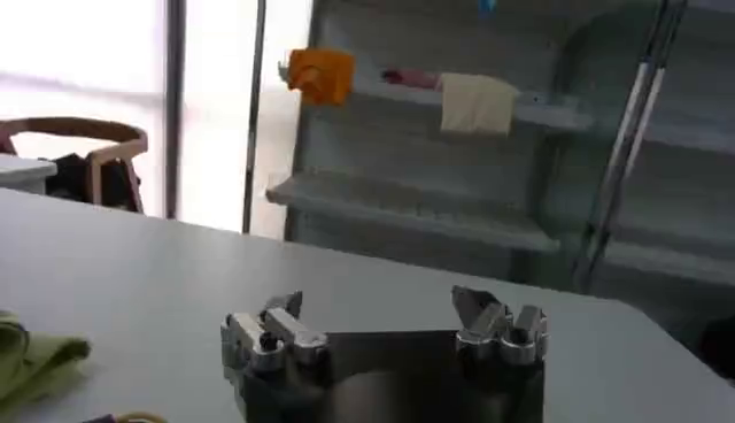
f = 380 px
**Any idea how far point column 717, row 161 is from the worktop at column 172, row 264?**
They're about 1.73 m apart.

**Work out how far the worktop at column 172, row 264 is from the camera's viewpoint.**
0.49 m, roughly.

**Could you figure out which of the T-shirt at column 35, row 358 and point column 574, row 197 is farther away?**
Point column 574, row 197 lies farther out.

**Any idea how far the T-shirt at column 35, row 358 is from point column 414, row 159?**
It comes to 1.31 m.

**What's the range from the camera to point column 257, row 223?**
Depth: 1.81 m.

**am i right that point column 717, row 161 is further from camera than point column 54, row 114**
No.

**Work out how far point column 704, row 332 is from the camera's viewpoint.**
The depth is 1.40 m.

